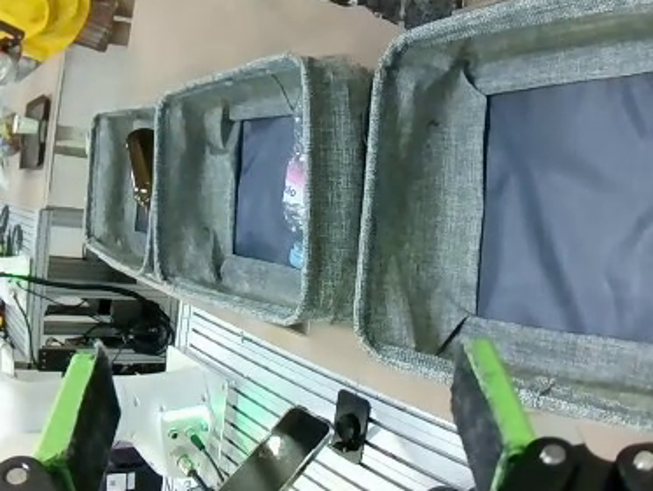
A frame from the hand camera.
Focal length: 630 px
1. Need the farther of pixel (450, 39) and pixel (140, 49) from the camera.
Pixel (140, 49)
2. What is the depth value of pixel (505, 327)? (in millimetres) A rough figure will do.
424 millimeters
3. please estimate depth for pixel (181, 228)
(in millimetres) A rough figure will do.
730 millimeters
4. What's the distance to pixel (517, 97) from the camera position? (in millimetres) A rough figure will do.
424 millimeters
